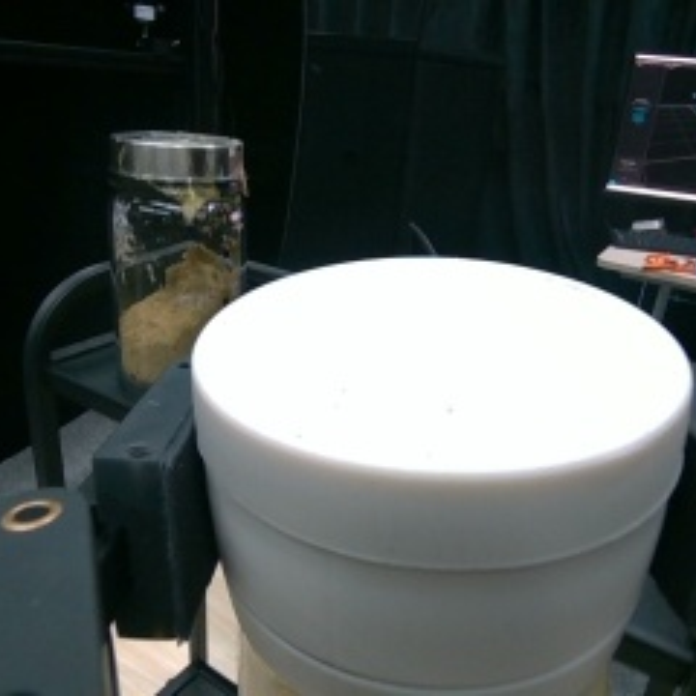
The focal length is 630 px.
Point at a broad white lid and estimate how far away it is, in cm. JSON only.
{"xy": [442, 421], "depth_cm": 6.3}
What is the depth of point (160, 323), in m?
0.258
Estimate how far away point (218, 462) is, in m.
0.068
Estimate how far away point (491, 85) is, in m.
1.969
